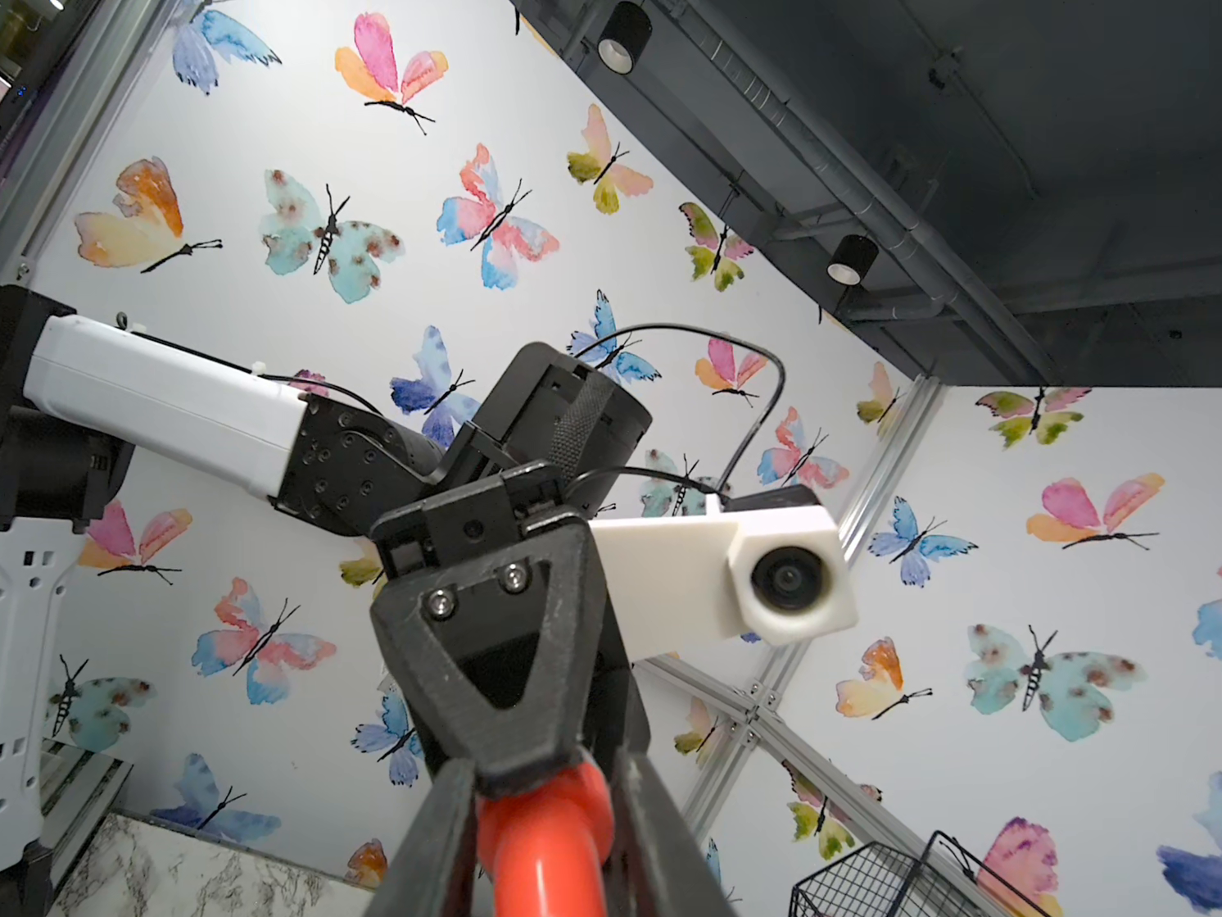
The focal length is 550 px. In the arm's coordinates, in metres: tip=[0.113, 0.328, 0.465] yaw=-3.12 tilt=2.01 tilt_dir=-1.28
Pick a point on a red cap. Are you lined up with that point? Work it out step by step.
Red cap: at (546, 835)
Spot straight below the gripper: (535, 792)
Offset right in the picture ≈ 0.002 m
Offset up in the picture ≈ -0.011 m
Picture right, in the arm's axes = (cos(yaw), sin(yaw)) = (cos(-3.12), sin(-3.12)) = (-1.000, -0.022)
Picture up, in the arm's axes = (-sin(yaw), cos(yaw)) = (0.022, -1.000)
Move = offset right · picture right + offset up · picture up = 0.002 · (-1.000, -0.022) + (-0.011) · (0.022, -1.000) = (-0.002, 0.011) m
Goal = tip + move = (0.113, 0.328) + (-0.002, 0.011) = (0.111, 0.339) m
Length of the move = √((-0.002)² + 0.011²) = 0.011 m
Lined up (within 0.02 m)? 0.011 < 0.02, so yes
